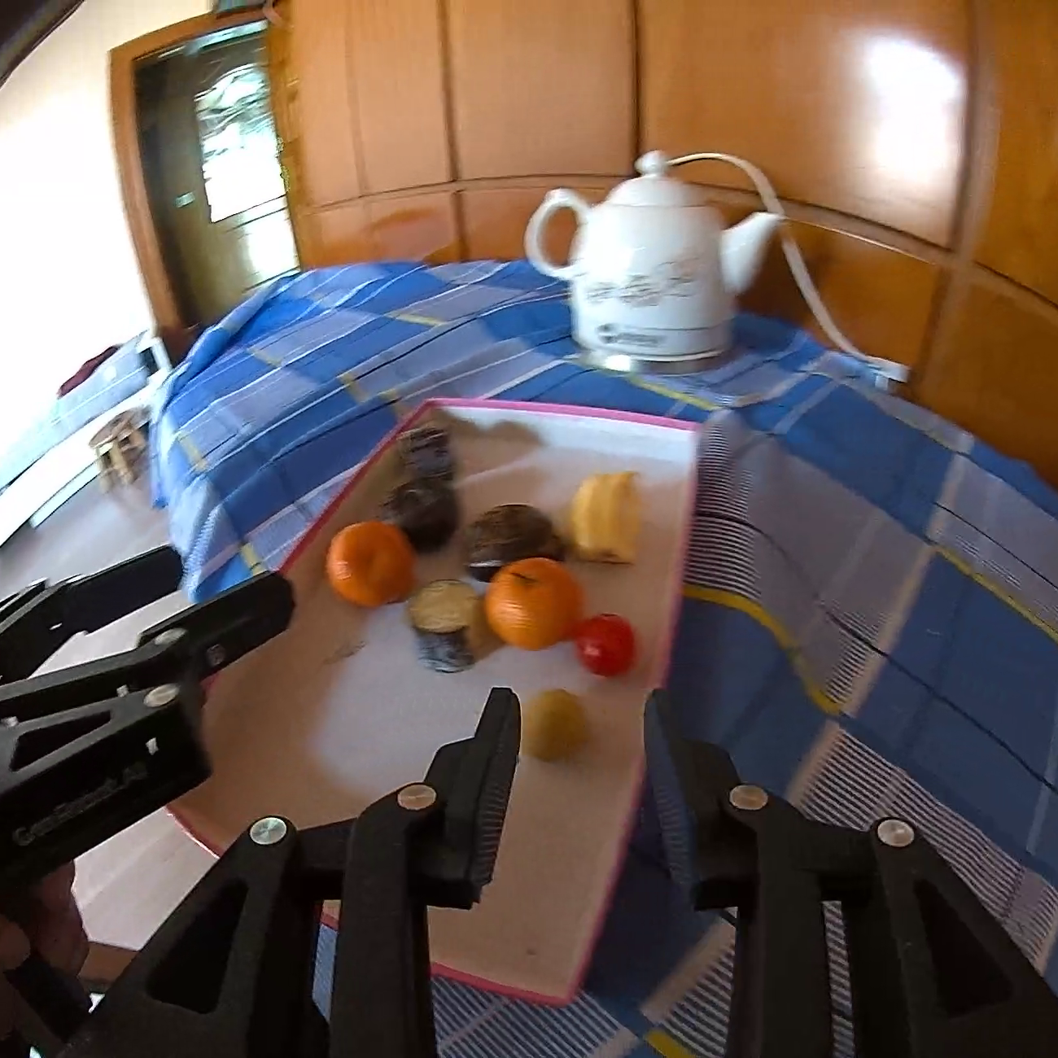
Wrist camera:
- Is it false that the pink-rimmed tray at (327, 718) sits left of the photo's centre?
- No
- Where would you grab the pink-rimmed tray at (327, 718), its left or right side, to pull it in toward the middle of the image?
- Right
- Is it correct to say that the white electric kettle sits nearer to the camera than the pale round fruit at (553, 721)?
- No
- Leaving out the nearer of the pale round fruit at (553, 721) and the white electric kettle to the camera, is the pale round fruit at (553, 721) the one left?
- No
